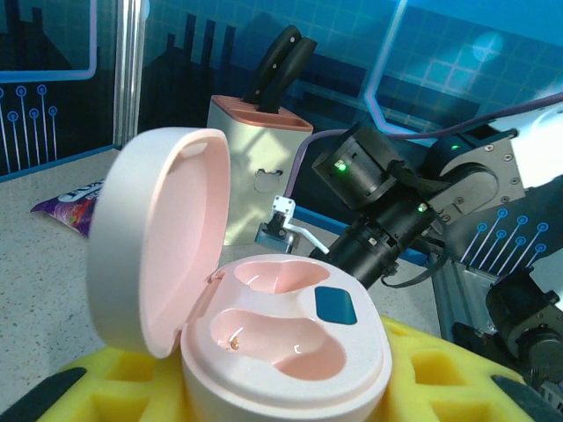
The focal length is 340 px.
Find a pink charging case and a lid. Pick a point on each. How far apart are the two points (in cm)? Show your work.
Pink charging case: at (280, 338), depth ≈ 6.5 cm
Lid: at (127, 283), depth ≈ 4.8 cm
Difference in the image plane ≈ 2.5 cm
Depth difference = 6.5 − 4.8 = 1.7 cm
Straight-line distance = √(difference in the image plane² + depth difference²) = √(2.5² + 1.7²) = 3.0 cm
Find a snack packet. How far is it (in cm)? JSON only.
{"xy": [73, 207], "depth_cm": 47.2}
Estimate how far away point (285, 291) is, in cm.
9.1
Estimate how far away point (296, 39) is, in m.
0.511
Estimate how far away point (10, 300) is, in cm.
35.6
